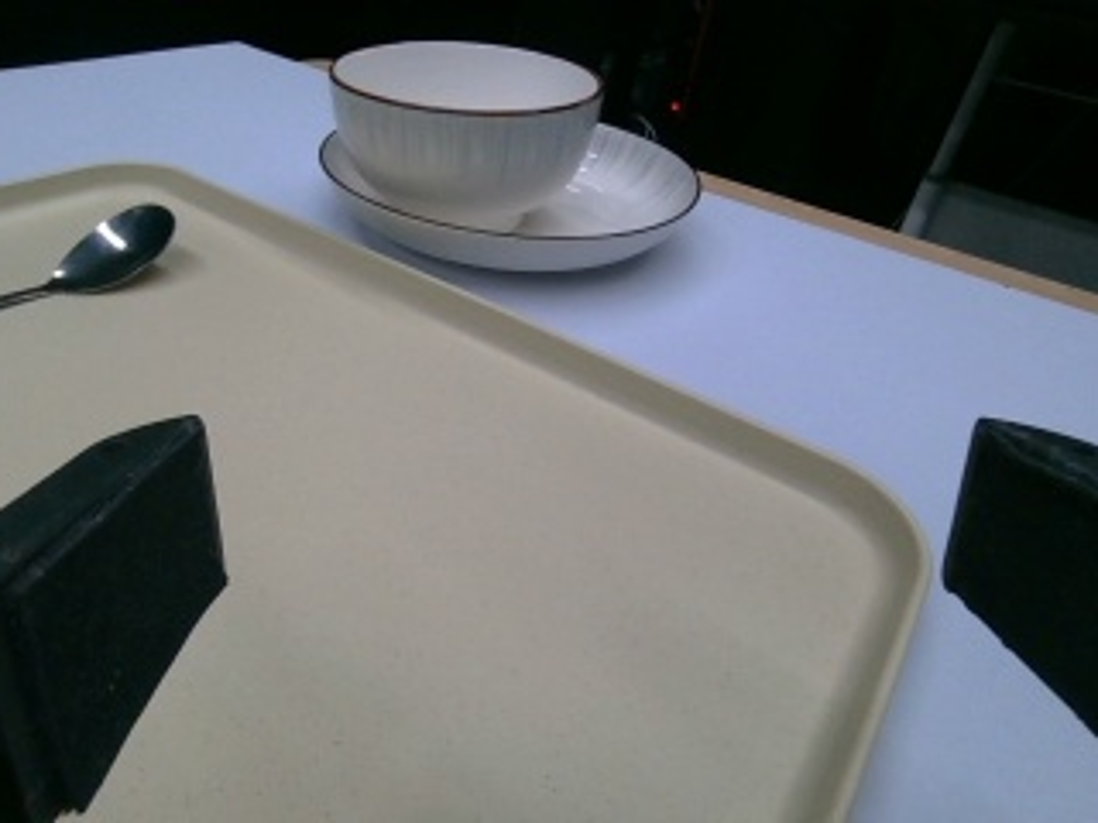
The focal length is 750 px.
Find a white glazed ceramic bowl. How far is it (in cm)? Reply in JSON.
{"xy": [468, 118], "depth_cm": 27.2}
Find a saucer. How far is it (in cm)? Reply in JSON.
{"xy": [619, 210], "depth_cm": 37.5}
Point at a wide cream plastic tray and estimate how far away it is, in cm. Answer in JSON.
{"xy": [561, 615], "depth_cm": 18.1}
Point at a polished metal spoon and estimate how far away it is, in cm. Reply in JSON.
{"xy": [118, 248], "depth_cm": 28.0}
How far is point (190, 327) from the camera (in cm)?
26.5
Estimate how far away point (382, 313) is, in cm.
28.4
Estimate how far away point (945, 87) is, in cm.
147.9
